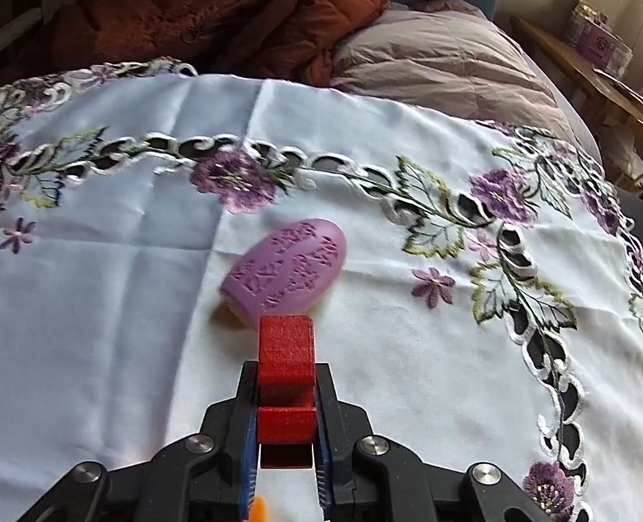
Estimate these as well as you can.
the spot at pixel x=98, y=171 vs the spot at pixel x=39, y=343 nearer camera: the spot at pixel x=39, y=343
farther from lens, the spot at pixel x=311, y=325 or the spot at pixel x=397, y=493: the spot at pixel x=311, y=325
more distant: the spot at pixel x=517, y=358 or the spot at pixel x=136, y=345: the spot at pixel x=517, y=358
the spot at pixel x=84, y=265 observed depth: 18.0 centimetres
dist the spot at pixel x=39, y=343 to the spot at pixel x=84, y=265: 5.3 centimetres
